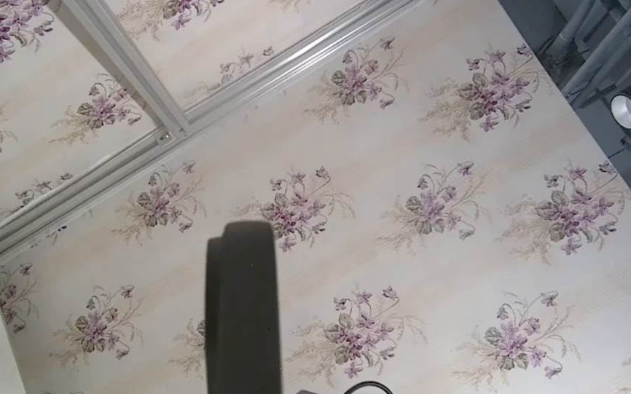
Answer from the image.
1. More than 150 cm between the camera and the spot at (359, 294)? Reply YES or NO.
NO
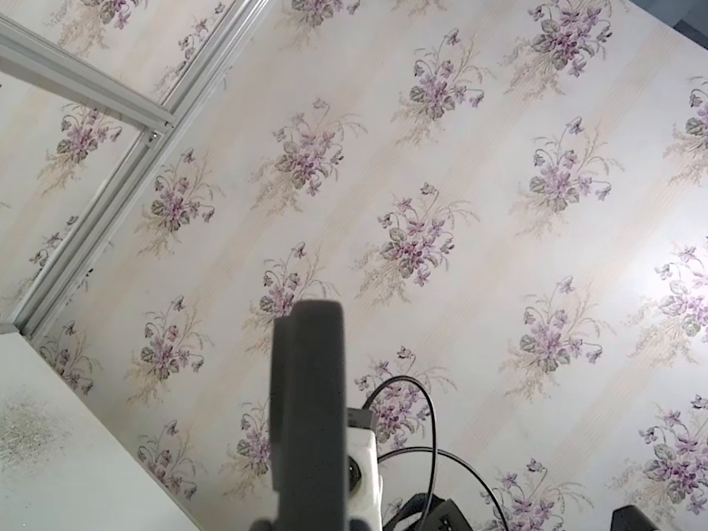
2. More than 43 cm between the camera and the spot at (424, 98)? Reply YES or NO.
YES
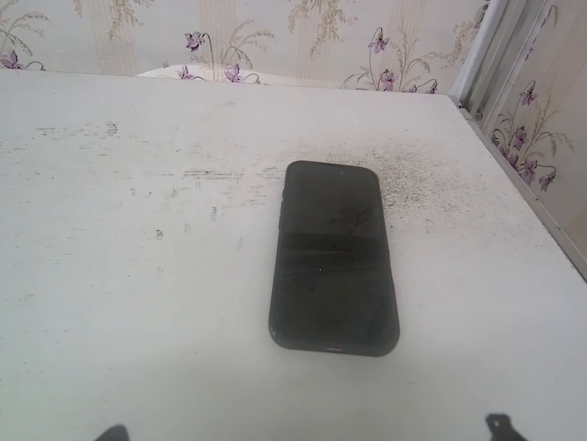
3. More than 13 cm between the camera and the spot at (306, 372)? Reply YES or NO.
YES
